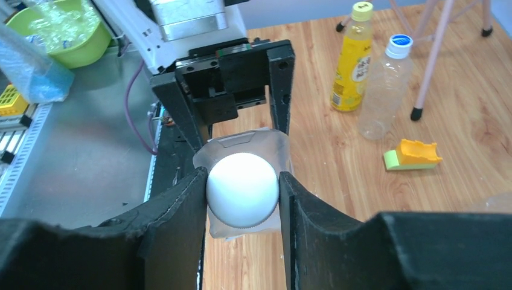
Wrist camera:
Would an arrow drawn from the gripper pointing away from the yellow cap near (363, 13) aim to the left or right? Left
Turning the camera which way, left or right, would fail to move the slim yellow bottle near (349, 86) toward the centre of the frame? Left
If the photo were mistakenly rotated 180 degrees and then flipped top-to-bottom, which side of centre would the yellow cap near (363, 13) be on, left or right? Left
